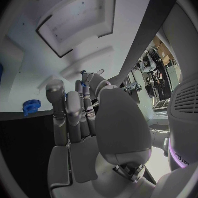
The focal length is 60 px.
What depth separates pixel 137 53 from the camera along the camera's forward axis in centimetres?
15.6

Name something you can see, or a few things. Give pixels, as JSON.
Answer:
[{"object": "gear", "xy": [31, 107]}]

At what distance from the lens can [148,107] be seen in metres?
2.774

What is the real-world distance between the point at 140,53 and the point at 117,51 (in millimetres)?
116

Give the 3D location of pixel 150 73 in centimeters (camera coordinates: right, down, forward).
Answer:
(229.9, -90.7, 212.7)

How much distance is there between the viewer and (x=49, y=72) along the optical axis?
87mm

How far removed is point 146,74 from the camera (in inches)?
93.29

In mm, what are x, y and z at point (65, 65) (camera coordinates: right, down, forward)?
(-60, -48, 95)

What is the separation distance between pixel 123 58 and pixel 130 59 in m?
0.050

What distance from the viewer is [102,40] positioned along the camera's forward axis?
82 millimetres

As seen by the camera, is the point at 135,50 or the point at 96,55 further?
the point at 135,50

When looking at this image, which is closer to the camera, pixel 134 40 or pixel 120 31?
pixel 120 31

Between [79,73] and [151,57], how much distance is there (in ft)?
10.042

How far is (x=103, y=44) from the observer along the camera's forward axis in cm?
8.9

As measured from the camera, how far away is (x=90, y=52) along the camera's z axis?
97mm

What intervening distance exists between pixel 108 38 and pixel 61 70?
94 mm

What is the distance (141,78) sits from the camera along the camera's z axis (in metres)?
2.647
